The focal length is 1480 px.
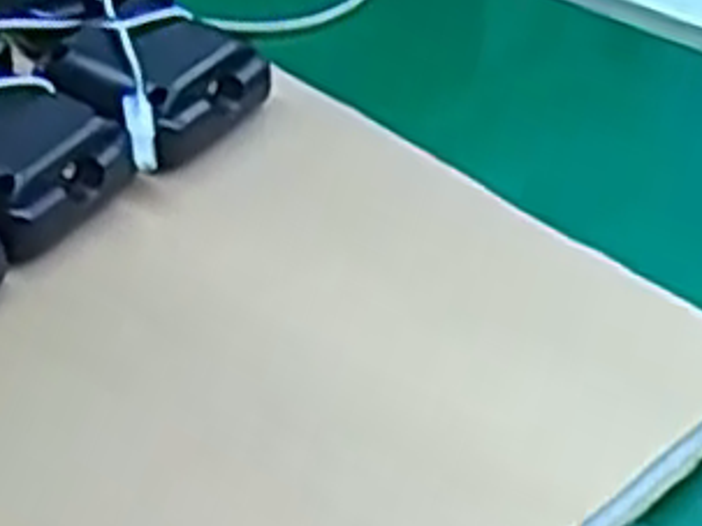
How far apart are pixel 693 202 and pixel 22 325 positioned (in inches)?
20.69

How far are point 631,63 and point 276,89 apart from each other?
356 millimetres

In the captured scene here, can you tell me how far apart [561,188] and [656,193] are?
2.24 inches

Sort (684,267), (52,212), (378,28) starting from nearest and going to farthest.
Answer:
(52,212), (378,28), (684,267)

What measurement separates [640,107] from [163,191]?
1.405ft

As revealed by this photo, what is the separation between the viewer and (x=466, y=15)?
0.82 metres

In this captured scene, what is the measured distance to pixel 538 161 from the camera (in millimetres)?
869

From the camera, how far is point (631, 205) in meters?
0.89

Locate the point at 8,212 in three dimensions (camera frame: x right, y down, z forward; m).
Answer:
(-0.110, -0.016, 0.469)

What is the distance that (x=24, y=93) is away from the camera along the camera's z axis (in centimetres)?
51.6

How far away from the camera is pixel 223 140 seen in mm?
534

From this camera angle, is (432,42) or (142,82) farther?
(432,42)

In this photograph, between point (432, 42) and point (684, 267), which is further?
point (684, 267)

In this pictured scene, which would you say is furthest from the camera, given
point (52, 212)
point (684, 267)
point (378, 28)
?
point (684, 267)

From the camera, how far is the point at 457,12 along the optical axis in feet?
2.68

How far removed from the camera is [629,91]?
862 millimetres

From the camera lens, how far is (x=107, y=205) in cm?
49.9

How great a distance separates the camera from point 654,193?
0.89 m

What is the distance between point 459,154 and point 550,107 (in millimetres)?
58

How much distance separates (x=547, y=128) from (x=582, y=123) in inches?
0.79

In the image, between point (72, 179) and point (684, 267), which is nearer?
point (72, 179)

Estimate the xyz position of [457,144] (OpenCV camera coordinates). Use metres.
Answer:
(0.060, -0.067, 0.853)

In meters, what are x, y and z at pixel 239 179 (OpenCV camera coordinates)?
(-0.039, -0.029, 0.518)
